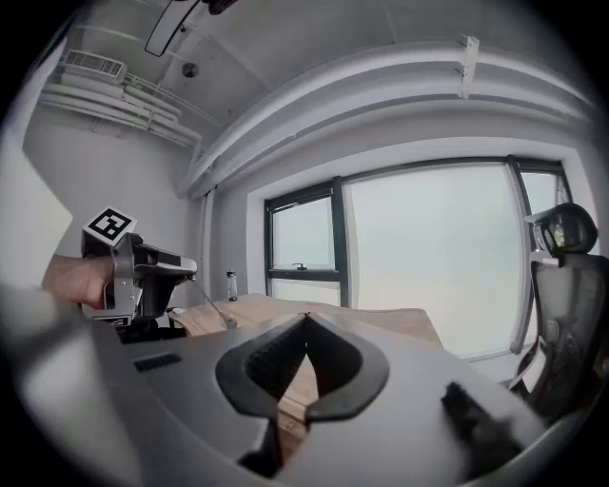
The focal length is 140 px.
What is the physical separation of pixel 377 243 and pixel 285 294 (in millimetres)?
1109

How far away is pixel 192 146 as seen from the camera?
1.73 metres

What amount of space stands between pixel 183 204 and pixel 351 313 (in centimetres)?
258.1

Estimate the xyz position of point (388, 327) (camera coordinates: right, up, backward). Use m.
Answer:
(0.371, -0.384, -0.544)

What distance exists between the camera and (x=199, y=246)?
1.70 metres

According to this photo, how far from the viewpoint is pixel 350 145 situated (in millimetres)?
940

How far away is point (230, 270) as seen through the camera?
3.587 feet

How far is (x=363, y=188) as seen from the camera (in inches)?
48.28

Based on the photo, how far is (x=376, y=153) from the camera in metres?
0.90

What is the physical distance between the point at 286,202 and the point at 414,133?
134.1 centimetres

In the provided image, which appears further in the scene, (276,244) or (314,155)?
(276,244)

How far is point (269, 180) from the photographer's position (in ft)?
4.43

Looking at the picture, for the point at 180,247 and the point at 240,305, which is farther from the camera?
the point at 180,247

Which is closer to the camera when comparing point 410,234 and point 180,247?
point 410,234

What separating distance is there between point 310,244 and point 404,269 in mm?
897

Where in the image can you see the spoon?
[229, 321]

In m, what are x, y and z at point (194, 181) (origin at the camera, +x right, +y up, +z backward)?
(-1.347, 0.744, -1.390)

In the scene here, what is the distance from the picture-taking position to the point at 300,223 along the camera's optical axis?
5.069ft
